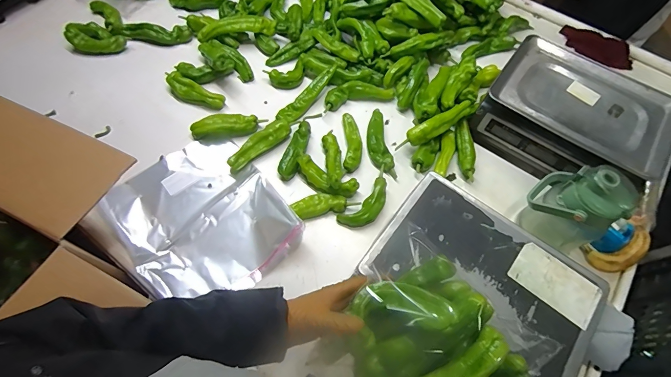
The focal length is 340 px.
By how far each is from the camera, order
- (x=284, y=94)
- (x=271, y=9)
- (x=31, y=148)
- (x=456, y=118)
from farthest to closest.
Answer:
(x=271, y=9) → (x=284, y=94) → (x=456, y=118) → (x=31, y=148)

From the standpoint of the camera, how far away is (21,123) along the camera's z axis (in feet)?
1.664

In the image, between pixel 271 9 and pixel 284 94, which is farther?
pixel 271 9

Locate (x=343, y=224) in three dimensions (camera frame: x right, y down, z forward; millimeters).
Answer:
(15, 71, 668)

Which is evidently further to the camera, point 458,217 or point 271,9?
point 271,9

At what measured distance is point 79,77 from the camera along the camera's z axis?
0.886 metres

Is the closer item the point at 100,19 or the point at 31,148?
the point at 31,148

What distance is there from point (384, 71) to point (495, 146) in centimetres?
31.0

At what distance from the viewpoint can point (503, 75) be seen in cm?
69.6

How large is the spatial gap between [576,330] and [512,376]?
0.214 m

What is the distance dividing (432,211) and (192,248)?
1.418 feet

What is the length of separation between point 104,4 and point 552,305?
1.152 metres

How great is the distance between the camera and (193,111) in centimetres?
77.6

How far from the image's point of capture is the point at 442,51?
2.780 feet

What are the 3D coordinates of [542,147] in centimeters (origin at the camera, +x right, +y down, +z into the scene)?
(41.8, -8.3, 68.8)

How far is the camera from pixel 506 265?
53.9 cm

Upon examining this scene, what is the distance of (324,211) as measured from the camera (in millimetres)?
663

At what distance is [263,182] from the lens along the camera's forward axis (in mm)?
679

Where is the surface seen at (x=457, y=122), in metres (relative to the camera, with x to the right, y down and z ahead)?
(0.267, -0.145, 0.745)

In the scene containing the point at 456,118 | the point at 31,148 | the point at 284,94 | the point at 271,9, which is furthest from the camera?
the point at 271,9

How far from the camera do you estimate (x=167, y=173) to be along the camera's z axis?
68.1 cm

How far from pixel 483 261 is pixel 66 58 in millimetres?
1040

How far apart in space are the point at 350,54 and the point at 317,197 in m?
0.377
